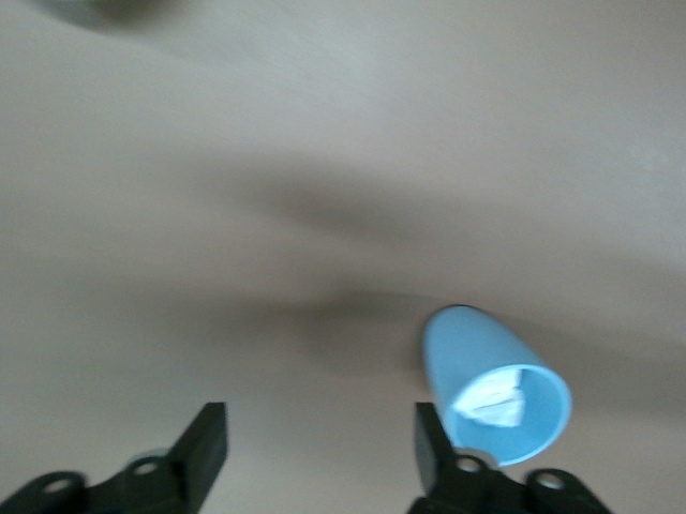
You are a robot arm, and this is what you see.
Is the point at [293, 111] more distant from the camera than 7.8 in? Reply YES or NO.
YES
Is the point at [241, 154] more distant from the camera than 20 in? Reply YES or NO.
NO
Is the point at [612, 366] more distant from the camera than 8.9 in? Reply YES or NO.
YES
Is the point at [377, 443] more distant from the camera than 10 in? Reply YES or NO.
YES
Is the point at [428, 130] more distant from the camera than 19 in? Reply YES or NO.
NO
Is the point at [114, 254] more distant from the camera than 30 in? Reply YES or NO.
NO
